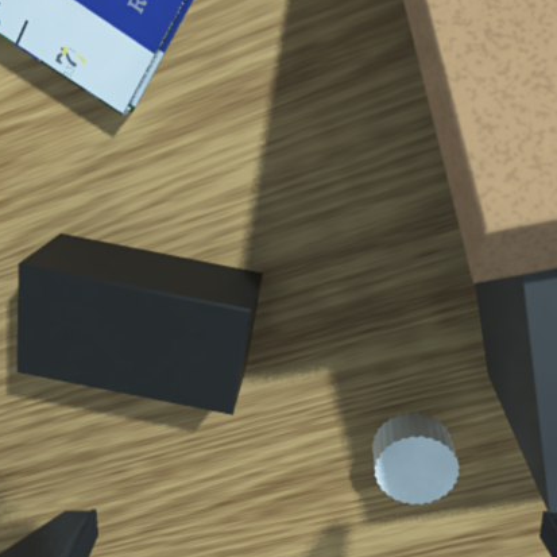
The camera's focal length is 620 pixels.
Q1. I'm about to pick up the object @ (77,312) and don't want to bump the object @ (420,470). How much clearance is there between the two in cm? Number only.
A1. 5.8

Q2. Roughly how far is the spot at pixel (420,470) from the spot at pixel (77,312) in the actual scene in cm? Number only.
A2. 13.5

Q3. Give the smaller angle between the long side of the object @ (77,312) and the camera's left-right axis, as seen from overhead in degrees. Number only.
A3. 10

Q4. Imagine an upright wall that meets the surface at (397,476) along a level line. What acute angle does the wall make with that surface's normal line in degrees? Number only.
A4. 0

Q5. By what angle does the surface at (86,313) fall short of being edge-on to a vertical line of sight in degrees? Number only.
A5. 90

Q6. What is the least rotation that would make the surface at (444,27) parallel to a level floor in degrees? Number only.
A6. 40

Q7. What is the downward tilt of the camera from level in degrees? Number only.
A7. 68

